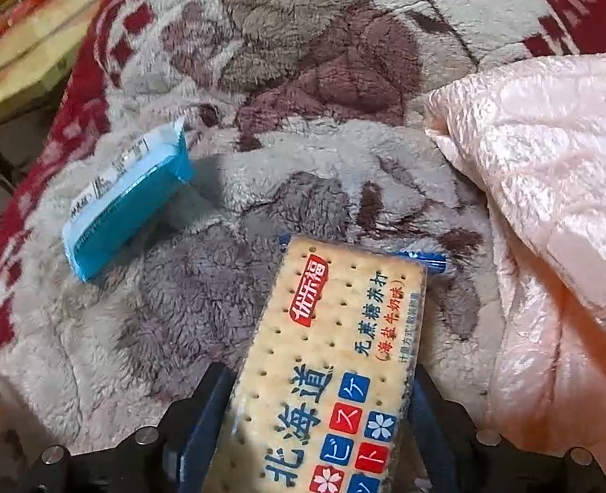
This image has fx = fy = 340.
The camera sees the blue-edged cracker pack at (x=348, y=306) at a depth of 116 millimeters.
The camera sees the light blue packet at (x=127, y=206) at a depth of 132 millimeters.
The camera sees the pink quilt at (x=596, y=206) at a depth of 69 millimeters.
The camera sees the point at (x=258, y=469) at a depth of 83 millimeters.
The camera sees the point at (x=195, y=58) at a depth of 200 millimeters.
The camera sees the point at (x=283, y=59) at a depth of 192 millimeters.
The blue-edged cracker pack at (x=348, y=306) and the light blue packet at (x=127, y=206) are 100 millimeters apart.
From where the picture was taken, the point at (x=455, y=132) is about 142 millimeters away.
